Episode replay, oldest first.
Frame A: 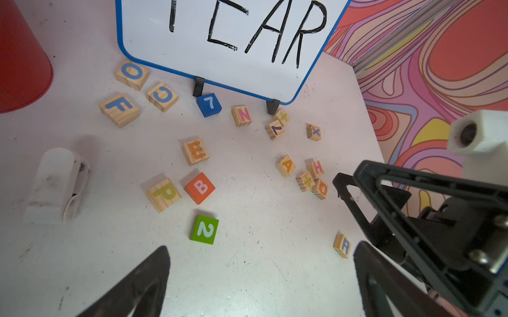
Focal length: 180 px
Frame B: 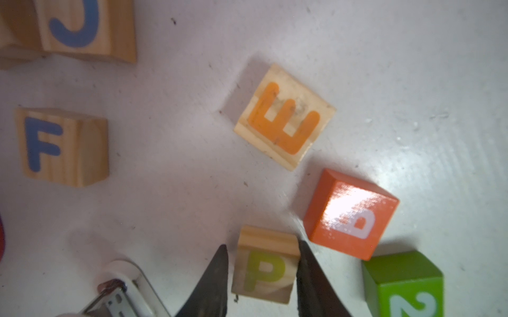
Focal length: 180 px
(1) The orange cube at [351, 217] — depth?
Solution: 8 cm.
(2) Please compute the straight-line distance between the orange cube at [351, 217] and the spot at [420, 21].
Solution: 8 cm.
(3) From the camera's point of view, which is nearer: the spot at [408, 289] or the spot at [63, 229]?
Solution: The spot at [408, 289].
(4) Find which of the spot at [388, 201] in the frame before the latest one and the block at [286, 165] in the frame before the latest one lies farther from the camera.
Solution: The block at [286, 165] in the frame before the latest one.
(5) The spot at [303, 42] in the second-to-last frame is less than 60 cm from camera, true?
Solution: Yep.
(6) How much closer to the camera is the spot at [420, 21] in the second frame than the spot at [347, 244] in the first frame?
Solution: 29 cm.
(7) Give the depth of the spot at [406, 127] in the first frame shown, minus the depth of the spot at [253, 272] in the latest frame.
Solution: 50 cm.
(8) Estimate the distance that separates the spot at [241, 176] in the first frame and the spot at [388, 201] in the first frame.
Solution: 21 cm.
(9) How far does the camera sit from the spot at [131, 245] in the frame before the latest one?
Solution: 20 cm.
